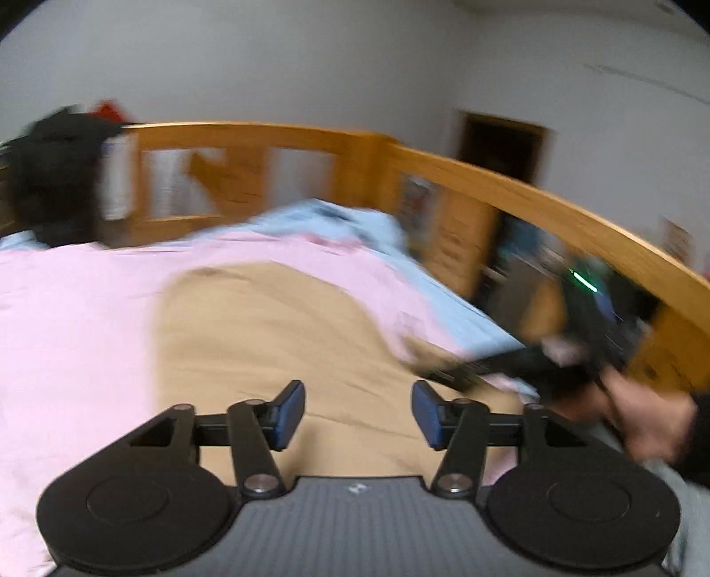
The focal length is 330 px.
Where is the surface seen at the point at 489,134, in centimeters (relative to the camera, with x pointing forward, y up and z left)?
(237.3, 143.3, -111.5)

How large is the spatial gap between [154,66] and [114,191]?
137.7 cm

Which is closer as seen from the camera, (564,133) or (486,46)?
(564,133)

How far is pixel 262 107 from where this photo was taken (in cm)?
185.8

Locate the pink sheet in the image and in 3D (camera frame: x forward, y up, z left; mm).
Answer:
(76, 320), at (324, -21, 379)

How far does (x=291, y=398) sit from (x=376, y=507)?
0.069m

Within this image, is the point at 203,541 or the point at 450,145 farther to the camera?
the point at 450,145

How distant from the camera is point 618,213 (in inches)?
64.71

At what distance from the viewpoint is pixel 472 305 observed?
653mm

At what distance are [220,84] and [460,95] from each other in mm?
2048

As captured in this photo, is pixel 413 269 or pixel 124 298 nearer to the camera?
pixel 124 298

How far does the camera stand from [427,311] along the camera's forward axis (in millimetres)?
511

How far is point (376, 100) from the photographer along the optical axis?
85.87 inches

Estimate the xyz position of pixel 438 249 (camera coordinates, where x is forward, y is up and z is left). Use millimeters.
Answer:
(707, 121, -177)

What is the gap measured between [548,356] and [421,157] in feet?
1.951

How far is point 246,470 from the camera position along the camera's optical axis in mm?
63

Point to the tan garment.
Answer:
(275, 337)

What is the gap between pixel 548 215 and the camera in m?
0.460

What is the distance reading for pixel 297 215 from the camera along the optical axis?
0.747m
